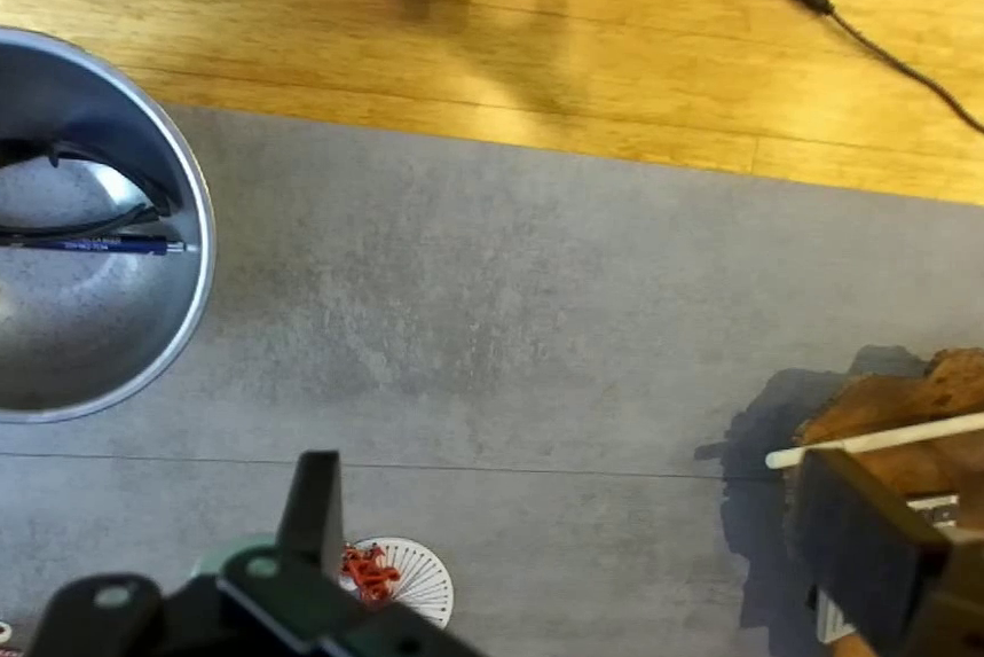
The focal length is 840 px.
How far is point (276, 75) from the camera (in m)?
1.223
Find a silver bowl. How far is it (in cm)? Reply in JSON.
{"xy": [17, 333], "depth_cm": 49.5}
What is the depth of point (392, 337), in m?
0.561
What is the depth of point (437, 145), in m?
0.530
